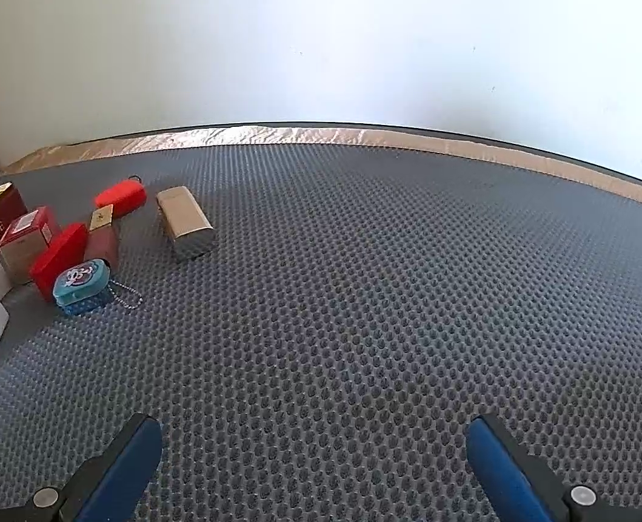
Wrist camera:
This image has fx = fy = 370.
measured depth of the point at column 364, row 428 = 15 cm
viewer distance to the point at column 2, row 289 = 23 cm
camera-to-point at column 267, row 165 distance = 37 cm
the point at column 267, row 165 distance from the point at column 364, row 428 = 28 cm
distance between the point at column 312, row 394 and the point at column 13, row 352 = 22 cm
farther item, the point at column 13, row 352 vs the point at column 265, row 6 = the point at column 265, row 6
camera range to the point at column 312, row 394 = 17 cm
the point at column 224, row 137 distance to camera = 44 cm
